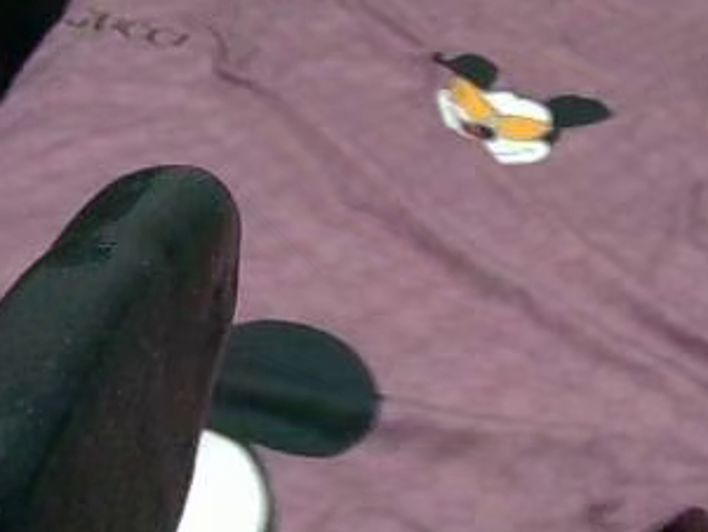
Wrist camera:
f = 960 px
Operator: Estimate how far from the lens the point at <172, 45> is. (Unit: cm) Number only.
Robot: 75.9
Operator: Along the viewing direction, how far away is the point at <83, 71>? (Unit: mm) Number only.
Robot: 729
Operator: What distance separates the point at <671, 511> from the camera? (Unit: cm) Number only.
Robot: 37.2
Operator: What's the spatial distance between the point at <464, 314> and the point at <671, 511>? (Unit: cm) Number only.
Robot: 18.7
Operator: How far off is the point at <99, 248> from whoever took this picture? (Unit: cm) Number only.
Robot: 8.2
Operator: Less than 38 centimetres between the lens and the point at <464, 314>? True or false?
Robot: false
